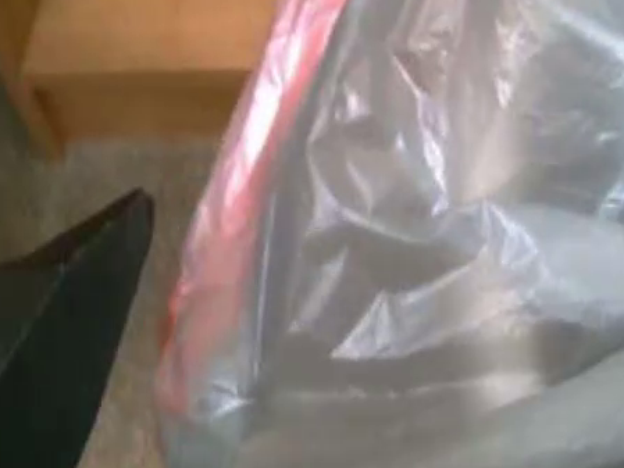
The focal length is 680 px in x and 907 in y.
Comparing how far the surface at (39, 7) and the surface at (31, 447) are from the camera, the nearer is the surface at (31, 447).
The surface at (199, 153) has a depth from the camera of 461 mm.
The range from the camera to the surface at (74, 14) is 436 mm.
The distance from the camera to the surface at (104, 254) is 106 mm.
